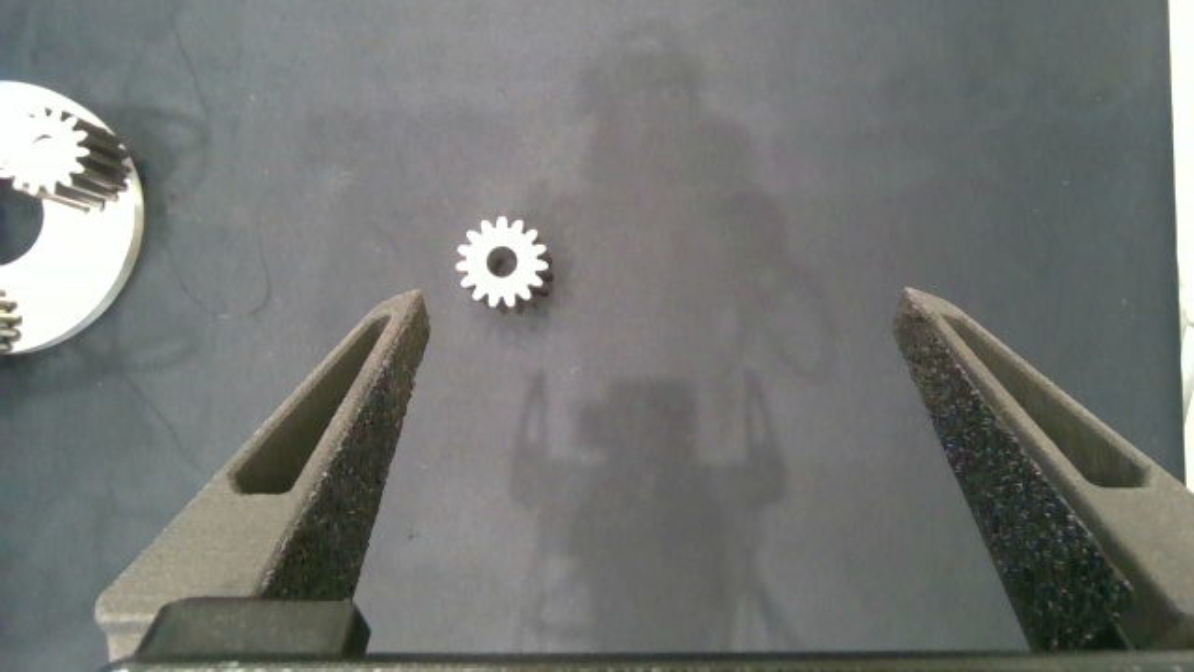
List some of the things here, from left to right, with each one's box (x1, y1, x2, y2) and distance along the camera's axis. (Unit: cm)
1. small metal gear: [0, 108, 132, 211]; 27.7 cm
2. small metal gear: [0, 289, 21, 353]; 29.4 cm
3. round metal plate: [0, 82, 144, 355]; 29.8 cm
4. small metal gear: [457, 217, 554, 312]; 29.3 cm

